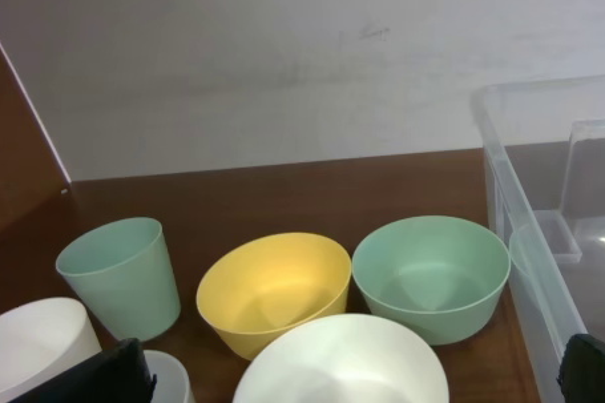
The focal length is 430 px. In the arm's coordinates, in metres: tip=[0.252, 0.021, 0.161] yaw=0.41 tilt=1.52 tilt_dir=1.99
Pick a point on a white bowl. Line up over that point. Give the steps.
White bowl: at (342, 386)
Where the gripper would land: below the picture
Offset right in the picture ≈ -0.032 m
Offset up in the picture ≈ 0.123 m
Picture right, in the arm's axes = (cos(yaw), sin(yaw)) = (cos(0.41), sin(0.41)) = (0.917, 0.399)
Picture up, in the arm's axes = (-sin(yaw), cos(yaw)) = (-0.399, 0.917)
Move = offset right * picture right + offset up * picture up = -0.032 * (0.917, 0.399) + 0.123 * (-0.399, 0.917) = (-0.078, 0.100) m
Target = tip + move = (0.252, 0.021) + (-0.078, 0.100) = (0.174, 0.121) m
Length of the move = sqrt((-0.078)^2 + 0.100^2) = 0.127 m
Lined up to begin with (within 0.02 m)? 0.127 >= 0.02, so no
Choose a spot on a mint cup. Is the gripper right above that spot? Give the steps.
Mint cup: at (431, 261)
Where the gripper would land: below the picture
Offset right in the picture ≈ 0.044 m
Offset up in the picture ≈ 0.248 m
Picture right, in the arm's axes = (cos(yaw), sin(yaw)) = (cos(0.41), sin(0.41)) = (0.917, 0.399)
Picture up, in the arm's axes = (-sin(yaw), cos(yaw)) = (-0.399, 0.917)
Move = offset right * picture right + offset up * picture up = 0.044 * (0.917, 0.399) + 0.248 * (-0.399, 0.917) = (-0.059, 0.245) m
Target = tip + move = (0.252, 0.021) + (-0.059, 0.245) = (0.193, 0.266) m
Length of the move = sqrt((-0.059)^2 + 0.245^2) = 0.252 m
Lined up (within 0.02 m)? 0.252 >= 0.02, so no
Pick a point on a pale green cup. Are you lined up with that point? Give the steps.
Pale green cup: at (115, 268)
Where the gripper would land: below the picture
Offset right in the picture ≈ -0.186 m
Offset up in the picture ≈ 0.176 m
Picture right, in the arm's axes = (cos(yaw), sin(yaw)) = (cos(0.41), sin(0.41)) = (0.917, 0.399)
Picture up, in the arm's axes = (-sin(yaw), cos(yaw)) = (-0.399, 0.917)
Move = offset right * picture right + offset up * picture up = -0.186 * (0.917, 0.399) + 0.176 * (-0.399, 0.917) = (-0.241, 0.087) m
Target = tip + move = (0.252, 0.021) + (-0.241, 0.087) = (0.011, 0.108) m
Length of the move = sqrt((-0.241)^2 + 0.087^2) = 0.256 m
Lined up (within 0.02 m)? 0.256 >= 0.02, so no
